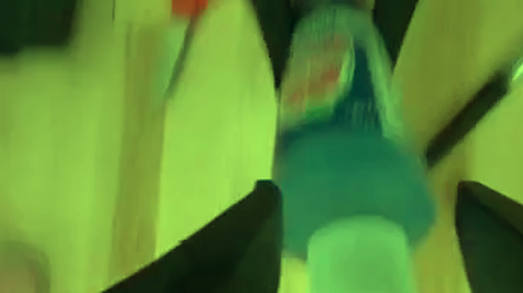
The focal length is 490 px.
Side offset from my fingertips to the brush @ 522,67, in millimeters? 85 millimeters right.
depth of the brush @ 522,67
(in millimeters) 249 millimeters.
